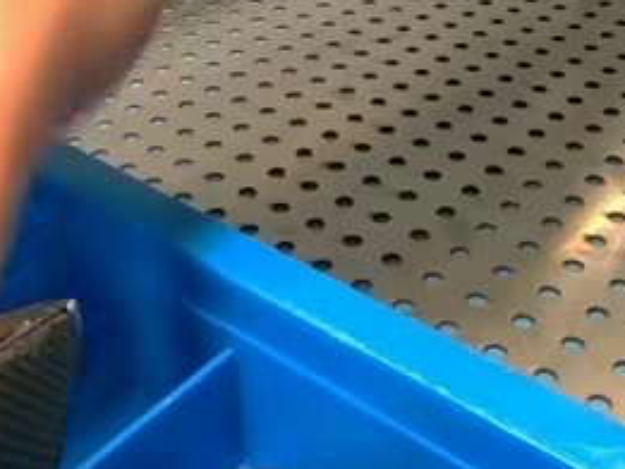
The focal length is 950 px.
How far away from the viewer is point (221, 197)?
0.388 meters

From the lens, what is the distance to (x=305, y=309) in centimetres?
20.3

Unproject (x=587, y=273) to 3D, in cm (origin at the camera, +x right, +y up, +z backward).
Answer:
(9.9, -1.4, -34.3)

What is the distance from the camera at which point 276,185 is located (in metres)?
0.394

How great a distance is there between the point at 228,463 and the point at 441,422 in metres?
0.072

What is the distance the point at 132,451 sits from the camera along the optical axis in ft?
0.692

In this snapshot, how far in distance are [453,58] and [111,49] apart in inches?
13.48

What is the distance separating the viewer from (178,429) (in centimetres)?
21.9

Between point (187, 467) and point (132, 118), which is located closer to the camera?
point (187, 467)

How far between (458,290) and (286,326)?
0.463ft

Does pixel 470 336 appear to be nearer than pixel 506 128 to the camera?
Yes

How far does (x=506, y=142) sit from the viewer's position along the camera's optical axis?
1.360 feet

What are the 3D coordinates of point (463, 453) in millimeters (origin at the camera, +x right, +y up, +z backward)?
(29, -43, -187)

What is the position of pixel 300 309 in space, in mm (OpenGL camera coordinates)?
(-3, -16, -203)

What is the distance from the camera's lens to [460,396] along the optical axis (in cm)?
18.3

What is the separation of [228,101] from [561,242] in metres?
0.176

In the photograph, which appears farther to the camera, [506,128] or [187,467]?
[506,128]

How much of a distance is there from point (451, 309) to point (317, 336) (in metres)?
0.135

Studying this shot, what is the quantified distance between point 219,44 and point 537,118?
175 mm

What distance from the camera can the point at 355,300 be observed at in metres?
0.207

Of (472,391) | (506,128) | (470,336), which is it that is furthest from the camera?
(506,128)

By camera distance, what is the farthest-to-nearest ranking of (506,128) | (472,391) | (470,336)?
(506,128) → (470,336) → (472,391)

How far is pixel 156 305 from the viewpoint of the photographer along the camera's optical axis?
0.778 feet
